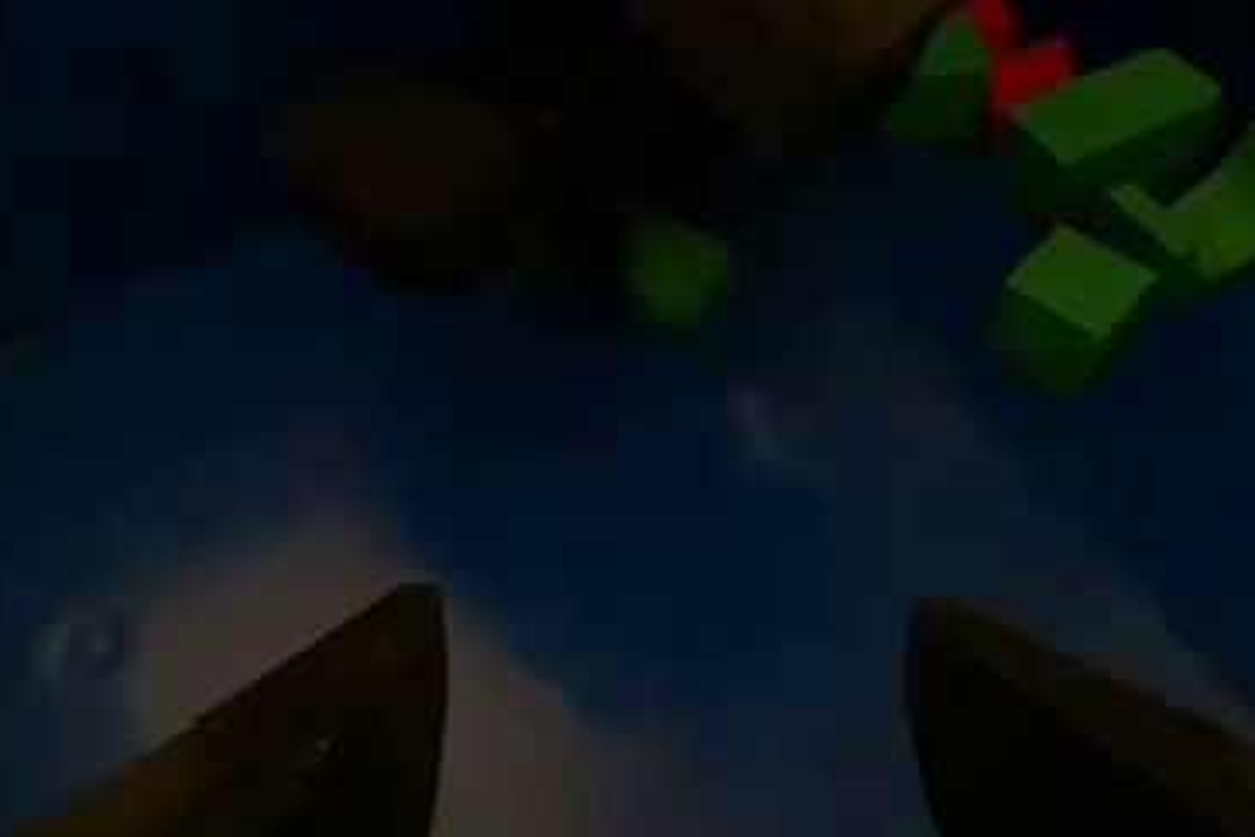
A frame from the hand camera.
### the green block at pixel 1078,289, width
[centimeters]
roughly 3.3 centimeters

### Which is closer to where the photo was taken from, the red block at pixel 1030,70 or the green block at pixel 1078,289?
The green block is nearer.

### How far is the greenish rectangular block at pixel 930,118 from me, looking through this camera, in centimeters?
Around 37.0 centimeters.

